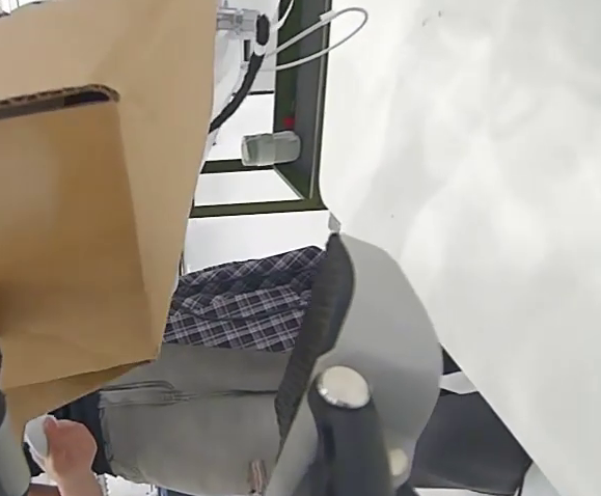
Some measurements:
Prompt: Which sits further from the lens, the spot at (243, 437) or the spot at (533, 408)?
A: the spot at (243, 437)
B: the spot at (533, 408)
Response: A

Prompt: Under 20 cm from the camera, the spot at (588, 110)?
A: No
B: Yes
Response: A

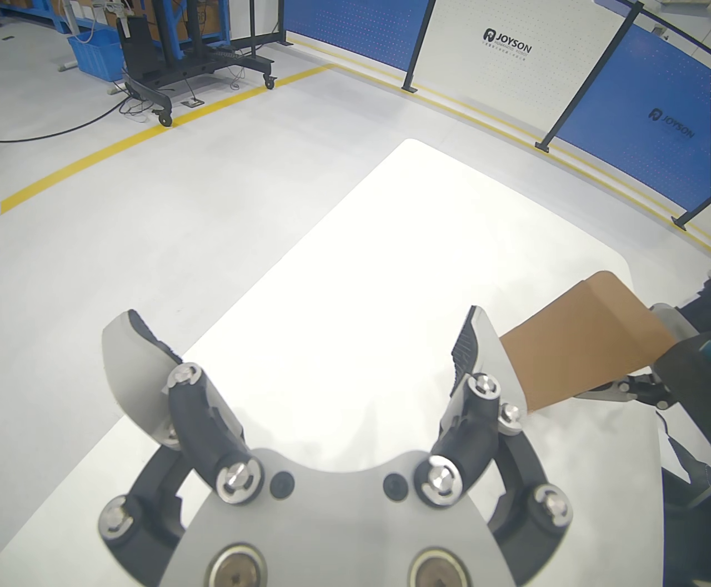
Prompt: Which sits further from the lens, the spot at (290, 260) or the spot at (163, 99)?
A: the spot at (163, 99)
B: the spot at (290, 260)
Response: A

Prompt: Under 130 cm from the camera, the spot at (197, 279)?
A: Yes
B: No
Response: A

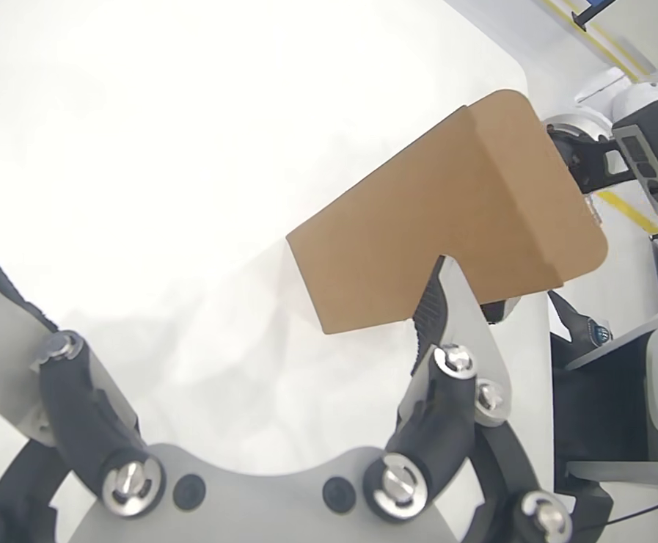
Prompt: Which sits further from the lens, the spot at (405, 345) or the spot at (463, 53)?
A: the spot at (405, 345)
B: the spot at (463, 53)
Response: B

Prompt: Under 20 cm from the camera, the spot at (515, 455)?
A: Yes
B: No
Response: A

